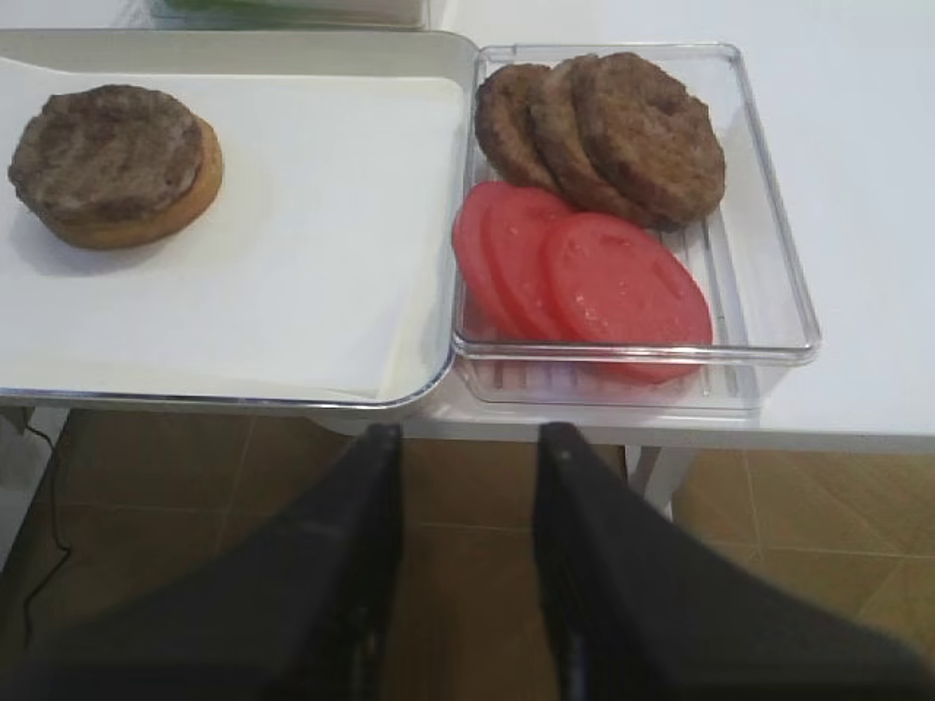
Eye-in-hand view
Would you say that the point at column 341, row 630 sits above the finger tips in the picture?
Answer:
No.
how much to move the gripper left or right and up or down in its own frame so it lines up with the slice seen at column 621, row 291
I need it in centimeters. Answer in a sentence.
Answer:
In the gripper frame, pointing the fingers straight at the slice seen at column 621, row 291 calls for a shift of 6.4 centimeters right and 2.7 centimeters down.
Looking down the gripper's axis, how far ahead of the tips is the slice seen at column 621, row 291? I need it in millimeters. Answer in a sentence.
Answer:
Along the tool axis, the slice seen at column 621, row 291 sits beyond the tool tip by 179 millimeters.
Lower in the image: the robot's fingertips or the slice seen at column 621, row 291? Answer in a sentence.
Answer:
In the image, the robot's fingertips appear lower than the slice seen at column 621, row 291.
